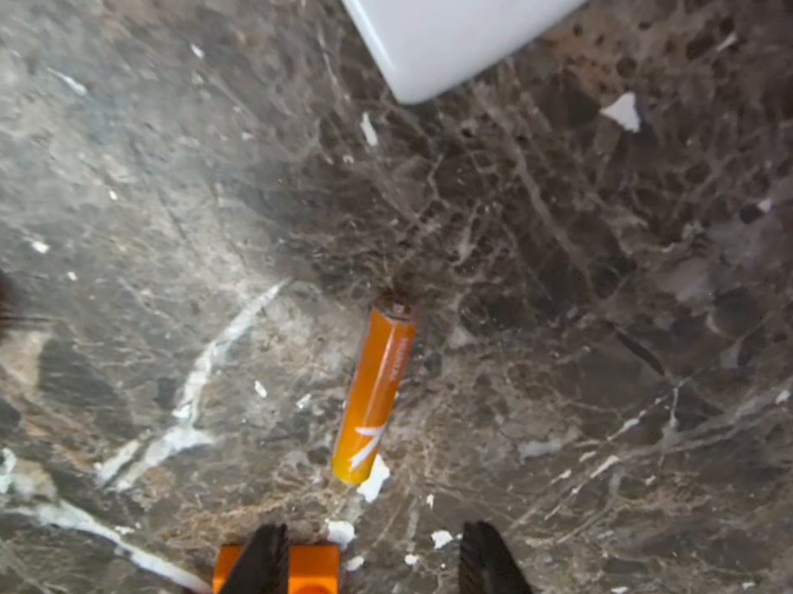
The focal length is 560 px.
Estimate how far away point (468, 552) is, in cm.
8.2
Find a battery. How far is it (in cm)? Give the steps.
Location: (389, 335)
Opposite edges: (346, 482), (401, 296)
Size in pixels = √((401 − 346)² + (482 − 296)²) = 194 px
True size ≈ 4.4 cm
Depth = focal length × true size ÷ size in pixels = 560 × 4.4 ÷ 194 = 12.7 cm
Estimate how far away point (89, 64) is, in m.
0.11
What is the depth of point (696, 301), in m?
0.13
